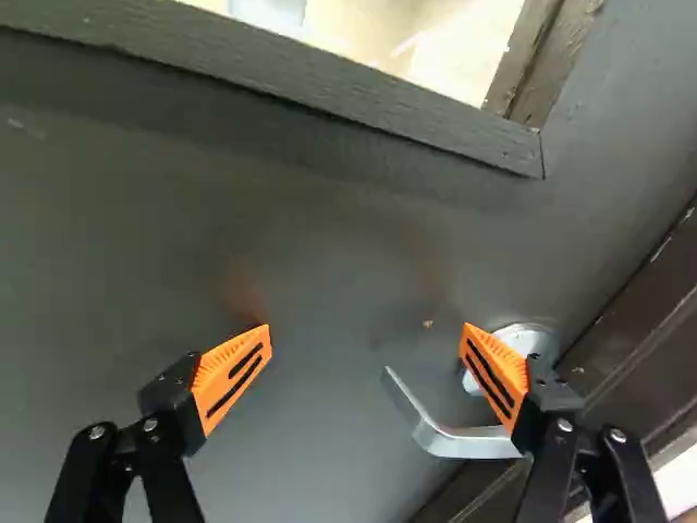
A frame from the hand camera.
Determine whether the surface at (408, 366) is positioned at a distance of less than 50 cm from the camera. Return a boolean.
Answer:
true
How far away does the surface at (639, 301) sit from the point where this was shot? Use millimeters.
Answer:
The camera is 198 mm from the surface at (639, 301).
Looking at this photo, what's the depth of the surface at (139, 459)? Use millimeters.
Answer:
About 94 mm from the camera.
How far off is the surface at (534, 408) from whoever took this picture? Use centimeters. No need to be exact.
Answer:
Looks like 11 cm.
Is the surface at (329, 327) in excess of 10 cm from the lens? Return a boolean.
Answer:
true
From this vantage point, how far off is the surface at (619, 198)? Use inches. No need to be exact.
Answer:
7 in or so.
